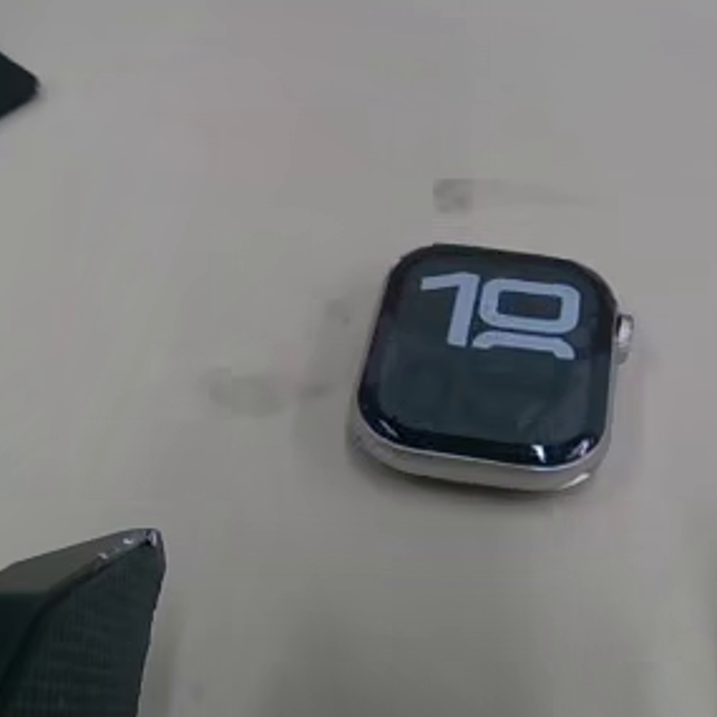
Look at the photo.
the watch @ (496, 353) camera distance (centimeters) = 13.2
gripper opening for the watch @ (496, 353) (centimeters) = 3.3
